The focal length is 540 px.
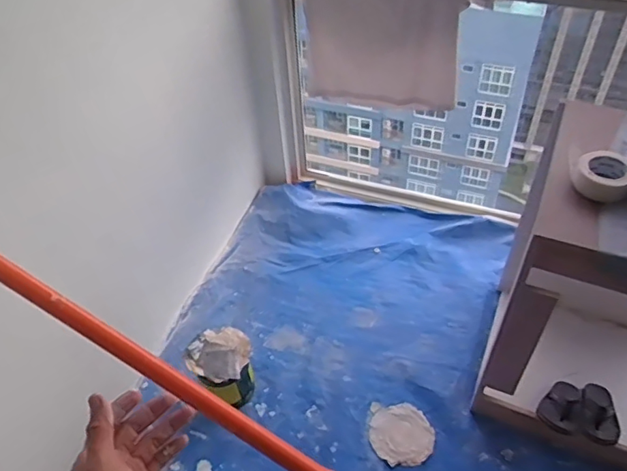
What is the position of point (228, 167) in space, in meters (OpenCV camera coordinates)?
(-0.333, -0.266, 2.102)

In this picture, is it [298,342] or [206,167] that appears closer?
[298,342]

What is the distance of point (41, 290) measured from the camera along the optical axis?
48.9cm

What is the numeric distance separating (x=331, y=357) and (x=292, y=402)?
20.2cm

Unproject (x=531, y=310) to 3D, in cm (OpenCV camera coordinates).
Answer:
(50.9, 17.6, 125.1)

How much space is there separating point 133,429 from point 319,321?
1.37 m

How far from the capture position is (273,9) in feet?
5.82

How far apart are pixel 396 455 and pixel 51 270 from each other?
3.956 ft

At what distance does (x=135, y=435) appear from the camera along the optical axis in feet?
1.64

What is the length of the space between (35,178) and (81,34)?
0.47 metres

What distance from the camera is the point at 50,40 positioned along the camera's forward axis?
1614 mm

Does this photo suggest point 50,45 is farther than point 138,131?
No

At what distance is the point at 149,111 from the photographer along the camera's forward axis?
6.100ft

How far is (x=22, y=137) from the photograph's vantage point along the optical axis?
64.21 inches

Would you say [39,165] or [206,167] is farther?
[206,167]

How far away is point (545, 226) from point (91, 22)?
1.43 m

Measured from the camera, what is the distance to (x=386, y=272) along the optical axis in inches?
78.44

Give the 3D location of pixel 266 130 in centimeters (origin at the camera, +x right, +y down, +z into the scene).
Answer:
(-18.4, -41.5, 211.5)

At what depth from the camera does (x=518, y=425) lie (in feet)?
5.09

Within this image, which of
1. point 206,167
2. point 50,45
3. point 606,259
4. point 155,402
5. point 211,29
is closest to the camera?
point 155,402

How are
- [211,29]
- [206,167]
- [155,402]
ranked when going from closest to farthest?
1. [155,402]
2. [211,29]
3. [206,167]

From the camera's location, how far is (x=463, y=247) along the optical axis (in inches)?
79.95

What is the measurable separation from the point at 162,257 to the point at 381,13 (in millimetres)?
1129
